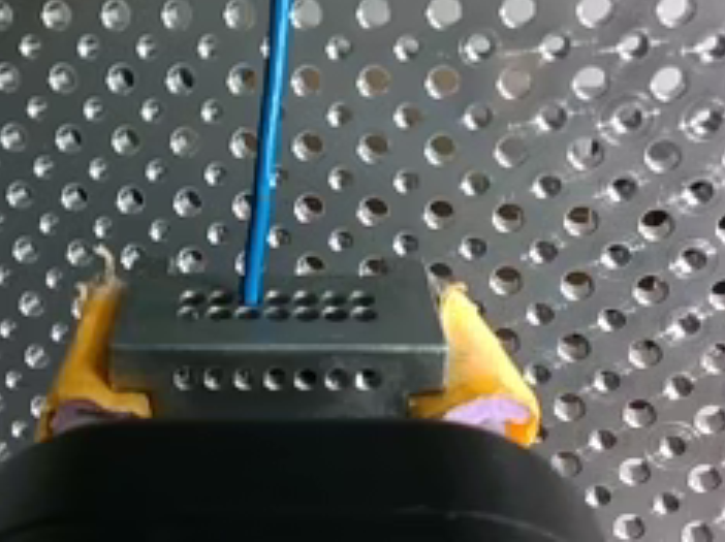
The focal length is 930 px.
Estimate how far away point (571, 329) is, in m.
0.282
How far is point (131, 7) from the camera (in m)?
0.287
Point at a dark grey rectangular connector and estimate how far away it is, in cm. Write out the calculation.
Pixel: (323, 354)
Endpoints: (113, 342), (444, 342)
Span in pixels = 444 - 113 = 331 px
Real span ~ 3.9 cm
Distance from the camera = focal length * real span / span in pixels = 930 * 3.9 / 331 = 11.0 cm
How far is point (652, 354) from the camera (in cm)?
28.0
